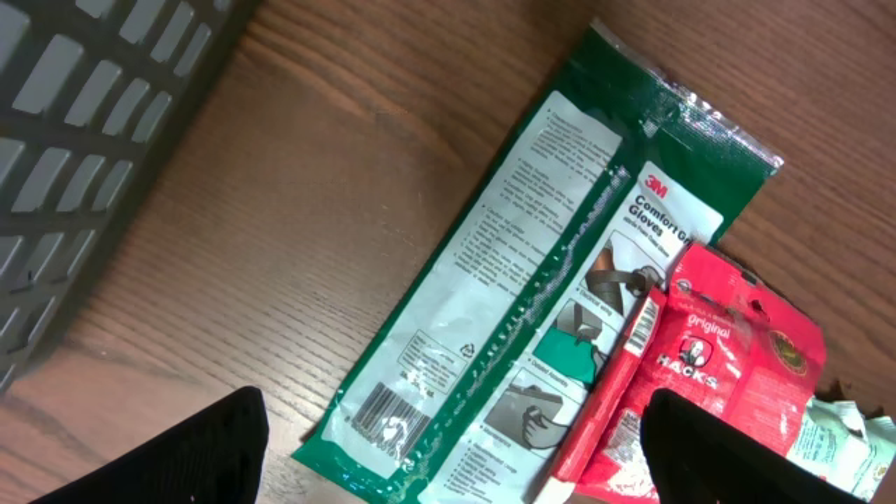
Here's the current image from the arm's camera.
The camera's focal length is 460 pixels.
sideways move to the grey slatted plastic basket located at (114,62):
Left: 12.1 centimetres
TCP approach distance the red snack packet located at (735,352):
12.8 centimetres
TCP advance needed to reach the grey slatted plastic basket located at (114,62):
10.4 centimetres
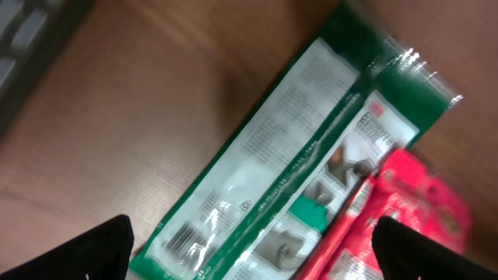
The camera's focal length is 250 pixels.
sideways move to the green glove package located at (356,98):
Right: 9.4 centimetres
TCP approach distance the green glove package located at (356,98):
14.6 centimetres
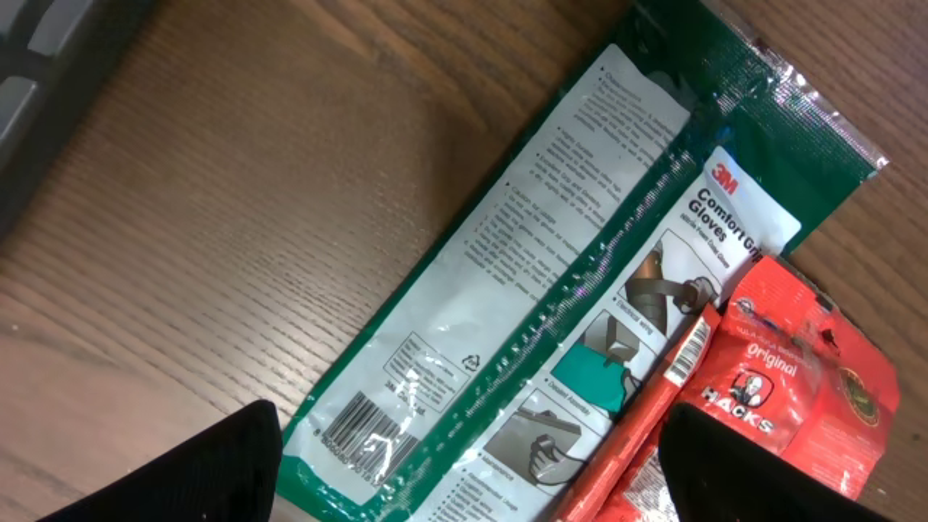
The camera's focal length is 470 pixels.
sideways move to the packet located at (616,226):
Right: 6.8 centimetres
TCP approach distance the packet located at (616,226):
12.8 centimetres
